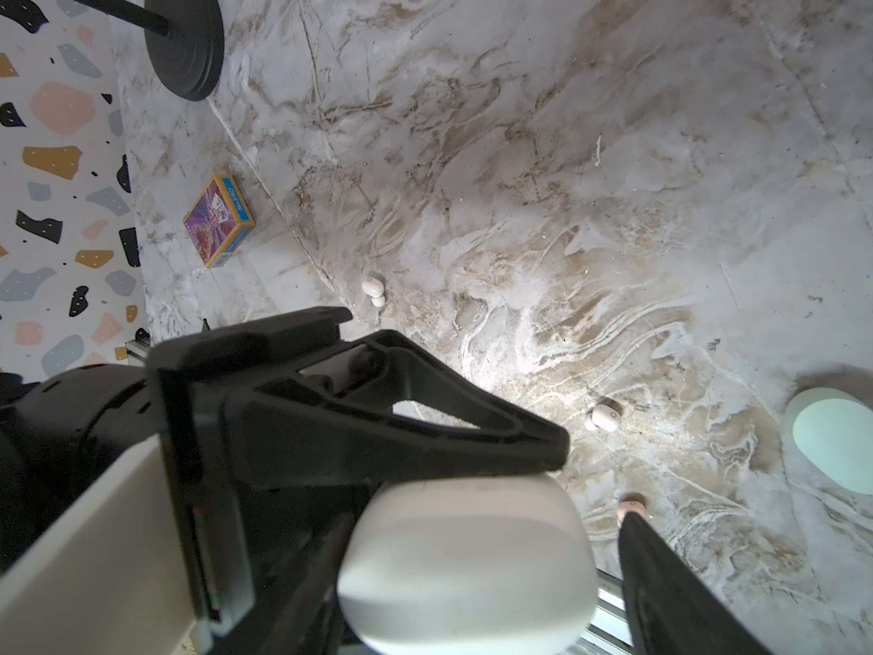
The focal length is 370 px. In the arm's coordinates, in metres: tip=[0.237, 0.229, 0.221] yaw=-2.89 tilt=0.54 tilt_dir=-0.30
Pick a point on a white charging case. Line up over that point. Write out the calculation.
White charging case: pixel (465, 566)
Where the gripper would land: (485, 533)
Error right in the picture ≈ 0.003 m
Error up in the picture ≈ 0.005 m (measured in the arm's xy plane; from this camera angle, the point appears below the landing spot)
Picture right, in the arm's axes = (cos(yaw), sin(yaw)) = (cos(-2.89), sin(-2.89)) = (-0.969, -0.249)
Picture up, in the arm's axes = (-sin(yaw), cos(yaw)) = (0.249, -0.969)
Move = error right × picture right + error up × picture up = 0.003 × (-0.969, -0.249) + 0.005 × (0.249, -0.969) = (-0.002, -0.006) m
Target = tip + move = (0.237, 0.229) + (-0.002, -0.006) = (0.235, 0.223) m
Length of the move = √((-0.002)² + (-0.006)²) = 0.006 m
Lined up before moving (within 0.02 m)? 0.006 < 0.02, so yes
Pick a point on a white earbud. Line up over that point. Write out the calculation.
White earbud: pixel (604, 416)
Where the gripper would land: (485, 533)
Error right in the picture ≈ 0.001 m
Error up in the picture ≈ -0.048 m (measured in the arm's xy plane; from this camera angle, the point appears above the landing spot)
Picture right, in the arm's axes = (cos(yaw), sin(yaw)) = (cos(-2.89), sin(-2.89)) = (-0.969, -0.249)
Picture up, in the arm's axes = (-sin(yaw), cos(yaw)) = (0.249, -0.969)
Move = error right × picture right + error up × picture up = 0.001 × (-0.969, -0.249) + (-0.048) × (0.249, -0.969) = (-0.013, 0.046) m
Target = tip + move = (0.237, 0.229) + (-0.013, 0.046) = (0.224, 0.275) m
Length of the move = √((-0.013)² + 0.046²) = 0.048 m
Lined up before moving (within 0.02 m)? 0.048 ≥ 0.02, so no
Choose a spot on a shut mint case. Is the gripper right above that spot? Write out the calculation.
Shut mint case: pixel (851, 445)
Where the gripper would land: (485, 533)
Error right in the picture ≈ 0.136 m
Error up in the picture ≈ -0.035 m (measured in the arm's xy plane; from this camera angle, the point appears above the landing spot)
Picture right, in the arm's axes = (cos(yaw), sin(yaw)) = (cos(-2.89), sin(-2.89)) = (-0.969, -0.249)
Picture up, in the arm's axes = (-sin(yaw), cos(yaw)) = (0.249, -0.969)
Move = error right × picture right + error up × picture up = 0.136 × (-0.969, -0.249) + (-0.035) × (0.249, -0.969) = (-0.140, 0.000) m
Target = tip + move = (0.237, 0.229) + (-0.140, 0.000) = (0.097, 0.229) m
Length of the move = √((-0.140)² + 0.000²) = 0.140 m
Lined up (within 0.02 m)? 0.140 ≥ 0.02, so no
